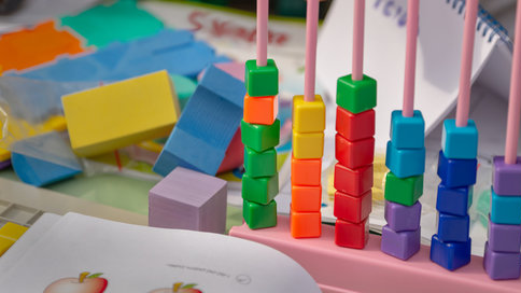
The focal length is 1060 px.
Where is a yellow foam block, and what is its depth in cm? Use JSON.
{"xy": [121, 113], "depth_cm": 69.1}
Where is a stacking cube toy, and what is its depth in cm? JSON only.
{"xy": [353, 158], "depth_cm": 57.8}
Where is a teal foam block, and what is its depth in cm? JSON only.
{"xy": [205, 125], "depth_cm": 67.9}
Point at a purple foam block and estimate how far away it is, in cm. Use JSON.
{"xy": [188, 201], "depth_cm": 61.2}
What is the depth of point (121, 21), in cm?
95.1
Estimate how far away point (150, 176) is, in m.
0.702
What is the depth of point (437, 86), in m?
0.722
